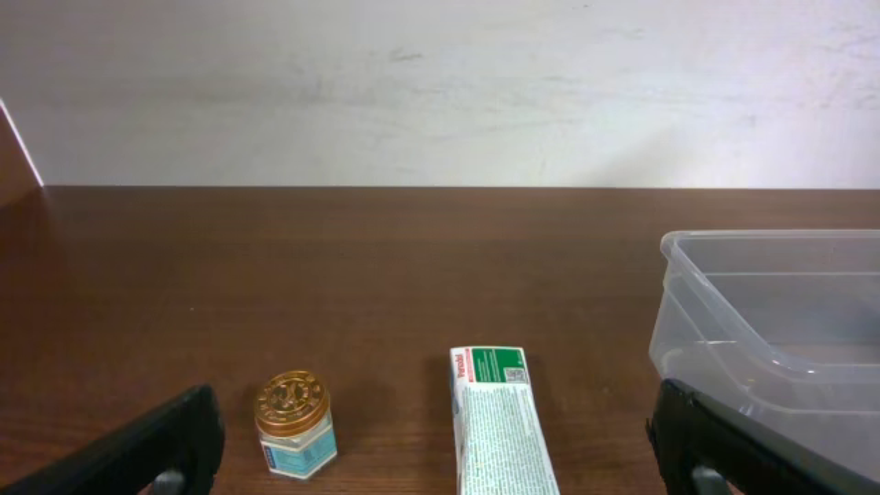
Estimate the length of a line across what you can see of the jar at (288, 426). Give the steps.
Real size ≈ 3.8 cm
Edge pixels: (259, 430), (332, 421)
Apparent size = √((332 - 259)² + (430 - 421)²) = 74 px
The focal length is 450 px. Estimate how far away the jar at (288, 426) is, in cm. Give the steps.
Distance = focal length · real size / apparent size = 450 · 3.8 / 74 = 23.1 cm
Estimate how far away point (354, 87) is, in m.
0.57
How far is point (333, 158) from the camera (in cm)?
61.5
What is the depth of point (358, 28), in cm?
53.2
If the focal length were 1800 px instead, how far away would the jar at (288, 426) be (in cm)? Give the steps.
Distance = focal length · real size / apparent size = 1800 · 3.8 / 74 = 92.4 cm
